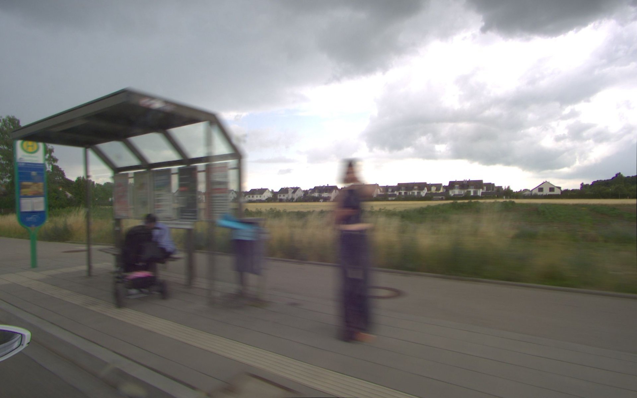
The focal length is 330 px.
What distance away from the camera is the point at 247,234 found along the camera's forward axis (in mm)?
4165

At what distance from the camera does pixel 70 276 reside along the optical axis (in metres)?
6.37

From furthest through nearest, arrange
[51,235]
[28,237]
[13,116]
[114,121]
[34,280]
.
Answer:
1. [13,116]
2. [28,237]
3. [51,235]
4. [34,280]
5. [114,121]

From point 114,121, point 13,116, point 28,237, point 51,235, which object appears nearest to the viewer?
point 114,121

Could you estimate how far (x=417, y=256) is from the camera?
22.3 feet

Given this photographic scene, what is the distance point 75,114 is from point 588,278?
8.06m

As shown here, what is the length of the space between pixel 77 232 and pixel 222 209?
47.1 ft

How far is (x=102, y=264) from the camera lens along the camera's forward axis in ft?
25.4

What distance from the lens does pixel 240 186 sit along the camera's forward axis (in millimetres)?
4806

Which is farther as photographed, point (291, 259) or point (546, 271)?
point (291, 259)

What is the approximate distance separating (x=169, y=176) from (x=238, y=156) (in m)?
1.71

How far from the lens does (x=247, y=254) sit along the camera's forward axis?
417 cm

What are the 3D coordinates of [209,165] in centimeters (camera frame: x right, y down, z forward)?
(-147, -52, 436)

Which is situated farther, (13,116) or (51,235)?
(13,116)

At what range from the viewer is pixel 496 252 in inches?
247

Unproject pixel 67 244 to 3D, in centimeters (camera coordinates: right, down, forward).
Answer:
(-1023, 155, 1325)

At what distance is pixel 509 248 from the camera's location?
19.5ft

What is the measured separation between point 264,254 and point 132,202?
3487 mm

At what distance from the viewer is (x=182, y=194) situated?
5477mm

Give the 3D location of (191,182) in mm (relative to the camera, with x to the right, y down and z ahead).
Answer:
(-2092, -354, 5355)

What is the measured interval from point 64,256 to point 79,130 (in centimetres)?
605

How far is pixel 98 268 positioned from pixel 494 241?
8427 millimetres

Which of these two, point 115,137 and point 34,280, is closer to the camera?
point 115,137
